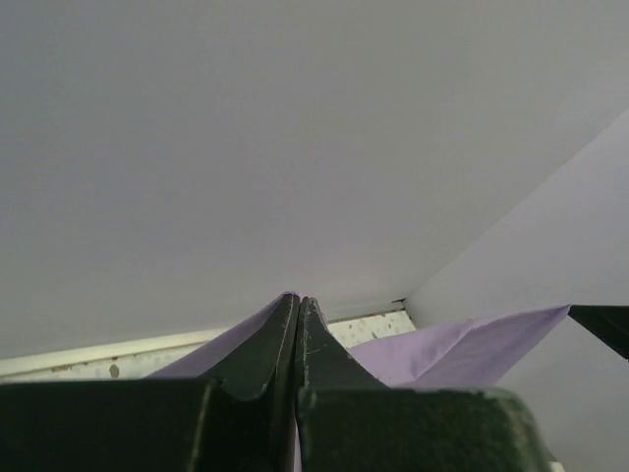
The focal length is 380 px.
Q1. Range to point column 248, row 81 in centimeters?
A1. 32.3

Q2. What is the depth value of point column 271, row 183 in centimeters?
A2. 44.2

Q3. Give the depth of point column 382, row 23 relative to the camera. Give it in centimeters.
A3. 33.5

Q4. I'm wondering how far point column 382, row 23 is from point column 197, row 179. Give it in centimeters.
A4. 22.8

